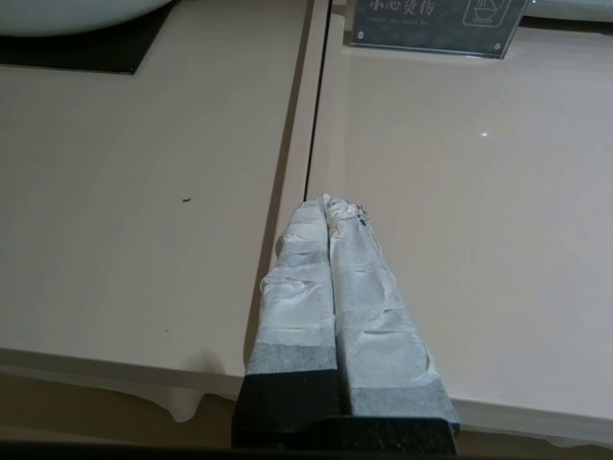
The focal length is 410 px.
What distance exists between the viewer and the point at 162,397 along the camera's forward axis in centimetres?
23.8

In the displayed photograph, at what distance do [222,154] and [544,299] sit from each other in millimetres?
248

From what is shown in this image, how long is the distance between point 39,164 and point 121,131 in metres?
0.068

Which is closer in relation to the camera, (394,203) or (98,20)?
(394,203)

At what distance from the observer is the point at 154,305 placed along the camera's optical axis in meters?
0.250

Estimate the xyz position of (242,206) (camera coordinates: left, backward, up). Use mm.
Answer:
(47, -298, 17)

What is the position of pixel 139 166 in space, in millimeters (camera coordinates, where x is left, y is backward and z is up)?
(132, -318, 50)

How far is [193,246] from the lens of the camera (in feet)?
0.908

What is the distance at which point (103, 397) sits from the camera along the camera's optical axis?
9.61 inches

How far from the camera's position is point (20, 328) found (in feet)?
0.781

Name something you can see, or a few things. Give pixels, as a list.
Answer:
- small acrylic sign (434, 25)

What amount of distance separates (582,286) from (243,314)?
8.37 inches

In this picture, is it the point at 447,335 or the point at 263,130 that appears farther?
the point at 263,130

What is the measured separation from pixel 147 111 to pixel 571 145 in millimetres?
359

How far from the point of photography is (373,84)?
382mm

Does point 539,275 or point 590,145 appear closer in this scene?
point 539,275

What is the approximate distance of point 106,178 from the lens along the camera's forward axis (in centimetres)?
31.0

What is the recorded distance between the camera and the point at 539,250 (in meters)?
0.278
